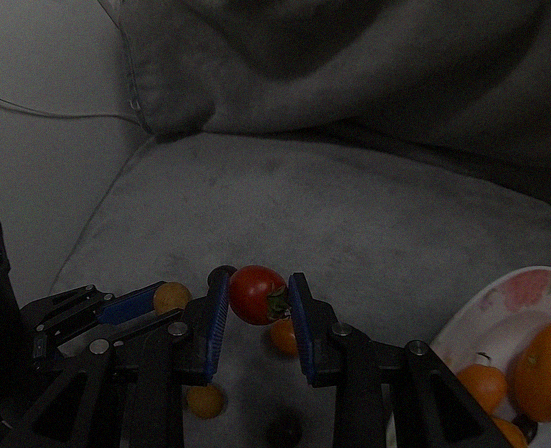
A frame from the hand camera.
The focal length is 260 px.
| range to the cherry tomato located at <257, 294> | 12.2 centimeters. |
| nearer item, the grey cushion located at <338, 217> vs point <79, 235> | The grey cushion located at <338, 217>. |
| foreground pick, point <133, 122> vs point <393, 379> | Point <393, 379>. |
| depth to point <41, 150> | 22.0 centimeters. |
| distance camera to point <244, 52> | 19.7 centimeters. |
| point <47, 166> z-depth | 23.3 centimeters. |
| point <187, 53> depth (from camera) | 21.9 centimeters. |
